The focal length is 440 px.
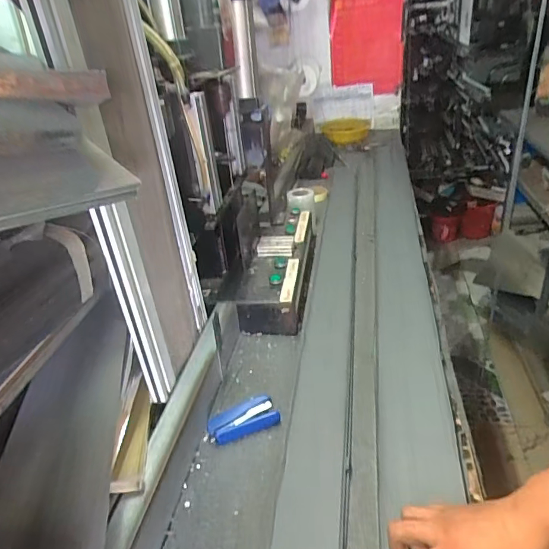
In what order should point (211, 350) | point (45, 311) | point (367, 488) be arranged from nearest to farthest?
point (45, 311) → point (367, 488) → point (211, 350)

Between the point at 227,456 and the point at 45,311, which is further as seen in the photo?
the point at 227,456

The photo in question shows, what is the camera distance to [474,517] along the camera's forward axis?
0.440 m

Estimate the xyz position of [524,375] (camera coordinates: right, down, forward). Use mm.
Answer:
(1061, 429, 1863)

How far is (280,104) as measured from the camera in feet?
6.208

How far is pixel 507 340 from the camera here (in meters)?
2.005

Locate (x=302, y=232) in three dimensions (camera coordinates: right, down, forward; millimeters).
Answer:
(70, -105, 1098)

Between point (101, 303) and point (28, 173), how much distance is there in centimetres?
24.3

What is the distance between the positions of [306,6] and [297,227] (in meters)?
1.414

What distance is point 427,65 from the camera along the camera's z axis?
2.440 meters

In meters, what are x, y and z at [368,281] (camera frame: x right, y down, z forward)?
(0.226, 0.016, 1.056)

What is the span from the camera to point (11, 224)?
1.061 feet

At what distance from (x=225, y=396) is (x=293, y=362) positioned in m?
0.141

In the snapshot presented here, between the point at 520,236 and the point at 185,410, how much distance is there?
1717 mm

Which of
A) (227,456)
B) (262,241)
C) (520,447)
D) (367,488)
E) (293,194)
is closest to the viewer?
(367,488)

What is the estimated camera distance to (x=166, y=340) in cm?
67.5

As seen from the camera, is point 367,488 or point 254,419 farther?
point 254,419

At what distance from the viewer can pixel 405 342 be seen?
1.021m

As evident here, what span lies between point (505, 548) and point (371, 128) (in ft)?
6.332

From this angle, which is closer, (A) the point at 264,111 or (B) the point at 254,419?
(B) the point at 254,419

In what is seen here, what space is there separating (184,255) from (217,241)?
0.203 m

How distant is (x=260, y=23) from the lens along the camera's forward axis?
161.9cm

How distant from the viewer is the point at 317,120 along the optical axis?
2.192 m
